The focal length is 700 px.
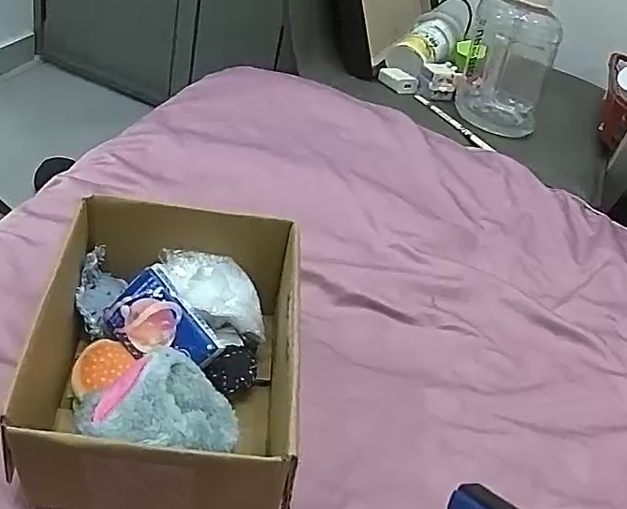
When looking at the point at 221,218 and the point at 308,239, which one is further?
the point at 308,239

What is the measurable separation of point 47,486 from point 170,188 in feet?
1.09

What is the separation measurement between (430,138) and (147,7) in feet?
3.26

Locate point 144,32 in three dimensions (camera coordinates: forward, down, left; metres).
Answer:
(1.532, -0.524, 0.379)

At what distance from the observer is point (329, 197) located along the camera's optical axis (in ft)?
2.13

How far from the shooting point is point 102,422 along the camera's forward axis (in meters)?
0.35

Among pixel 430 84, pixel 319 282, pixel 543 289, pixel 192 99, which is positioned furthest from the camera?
pixel 430 84

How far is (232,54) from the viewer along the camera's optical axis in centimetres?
146.5

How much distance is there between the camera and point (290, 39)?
0.89 metres

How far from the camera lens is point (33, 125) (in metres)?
1.48

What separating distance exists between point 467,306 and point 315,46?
488mm

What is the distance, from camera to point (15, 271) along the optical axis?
508 millimetres

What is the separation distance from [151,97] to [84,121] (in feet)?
0.58

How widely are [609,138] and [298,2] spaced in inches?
18.42

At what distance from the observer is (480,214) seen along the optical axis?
0.68 meters

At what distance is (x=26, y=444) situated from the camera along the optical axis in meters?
0.32

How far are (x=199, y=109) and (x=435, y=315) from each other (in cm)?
34.7

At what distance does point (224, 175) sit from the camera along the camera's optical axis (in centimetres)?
64.9

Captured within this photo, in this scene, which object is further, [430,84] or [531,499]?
[430,84]

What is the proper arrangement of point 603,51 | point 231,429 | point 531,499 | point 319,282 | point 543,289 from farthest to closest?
point 603,51 → point 543,289 → point 319,282 → point 531,499 → point 231,429

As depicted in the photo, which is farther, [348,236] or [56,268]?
[348,236]

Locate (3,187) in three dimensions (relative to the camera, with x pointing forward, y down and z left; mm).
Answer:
(1301, -145, 618)

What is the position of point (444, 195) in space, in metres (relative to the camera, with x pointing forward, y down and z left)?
(0.688, -0.060, -0.132)
